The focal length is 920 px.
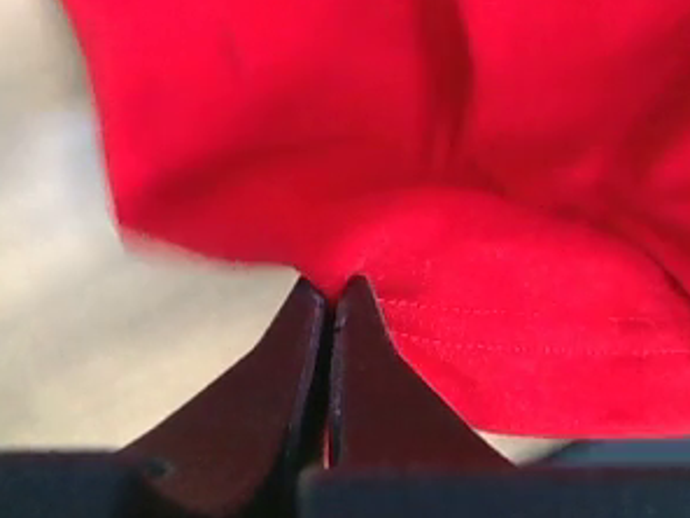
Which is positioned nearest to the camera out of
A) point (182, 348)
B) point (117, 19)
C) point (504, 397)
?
point (117, 19)

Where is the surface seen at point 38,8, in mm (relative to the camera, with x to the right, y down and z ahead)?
(-64, -52, 188)

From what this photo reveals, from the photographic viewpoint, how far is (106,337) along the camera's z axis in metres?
0.233

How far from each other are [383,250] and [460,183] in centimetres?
4.8

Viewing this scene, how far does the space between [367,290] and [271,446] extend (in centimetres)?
5.7

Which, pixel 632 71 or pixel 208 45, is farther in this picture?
pixel 632 71

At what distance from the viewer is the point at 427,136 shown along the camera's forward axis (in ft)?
0.732

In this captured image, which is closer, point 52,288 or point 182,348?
point 52,288

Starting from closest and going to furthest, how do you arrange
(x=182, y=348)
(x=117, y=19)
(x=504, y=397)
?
1. (x=117, y=19)
2. (x=504, y=397)
3. (x=182, y=348)

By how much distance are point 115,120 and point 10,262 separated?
4.5cm

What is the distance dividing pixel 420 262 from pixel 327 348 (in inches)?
3.10

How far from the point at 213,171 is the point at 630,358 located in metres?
0.105

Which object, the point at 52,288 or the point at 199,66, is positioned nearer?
the point at 199,66

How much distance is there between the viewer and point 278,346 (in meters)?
0.111

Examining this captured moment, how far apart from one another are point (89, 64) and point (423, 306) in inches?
3.43

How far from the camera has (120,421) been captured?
0.811 feet

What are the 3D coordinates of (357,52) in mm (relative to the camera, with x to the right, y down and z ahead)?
(3, -48, 212)

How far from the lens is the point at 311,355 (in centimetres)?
10.8

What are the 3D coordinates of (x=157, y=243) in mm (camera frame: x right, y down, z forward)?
(-43, -4, 212)

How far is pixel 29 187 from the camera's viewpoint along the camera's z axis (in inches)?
8.16

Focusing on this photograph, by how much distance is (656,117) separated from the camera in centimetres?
22.6

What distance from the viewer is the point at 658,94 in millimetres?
230

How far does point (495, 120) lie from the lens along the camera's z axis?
0.740ft
